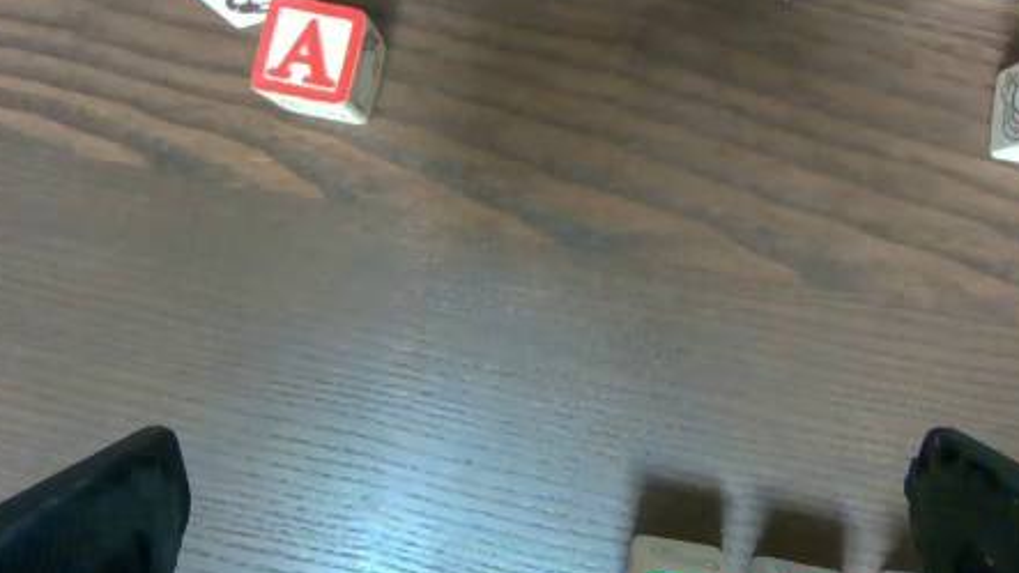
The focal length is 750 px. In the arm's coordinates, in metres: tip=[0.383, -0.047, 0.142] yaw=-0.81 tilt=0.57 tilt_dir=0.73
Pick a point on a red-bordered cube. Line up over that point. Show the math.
Red-bordered cube: pixel (318, 60)
Where the gripper would land: (527, 362)
Gap right in the picture ≈ -0.064 m
Gap up in the picture ≈ 0.090 m
Picture right, in the arm's axes = (cos(yaw), sin(yaw)) = (cos(-0.81), sin(-0.81)) = (0.689, -0.724)
Picture up, in the arm's axes = (-sin(yaw), cos(yaw)) = (0.724, 0.689)
Move = gap right * picture right + gap up * picture up = -0.064 * (0.689, -0.724) + 0.090 * (0.724, 0.689) = (0.021, 0.108) m
New position = tip + move = (0.383, -0.047) + (0.021, 0.108) = (0.404, 0.061) m
Length of the move = sqrt(0.021^2 + 0.108^2) = 0.110 m
Already lined up (within 0.02 m)? 0.110 >= 0.02, so no
